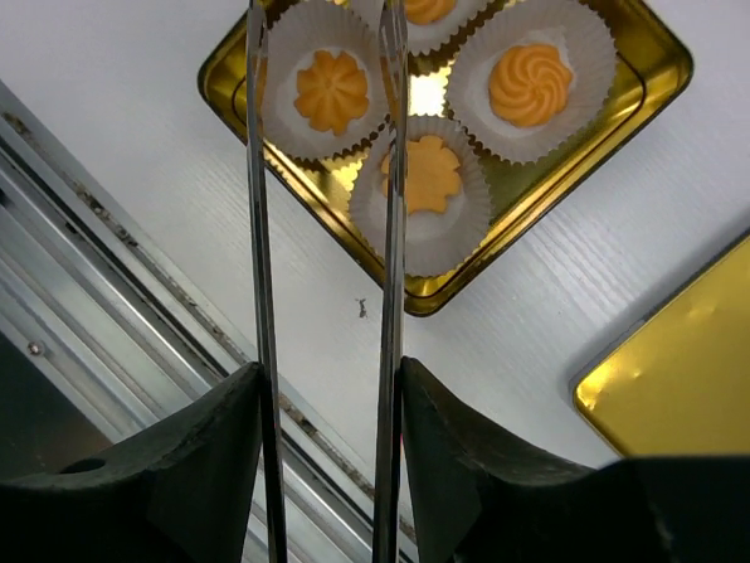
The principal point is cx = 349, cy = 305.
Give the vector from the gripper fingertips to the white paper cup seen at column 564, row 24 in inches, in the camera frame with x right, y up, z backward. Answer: 4.4, 6.3, -3.8
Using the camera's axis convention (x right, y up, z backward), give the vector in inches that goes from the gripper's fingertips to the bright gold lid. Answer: 7.7, -1.3, -5.6
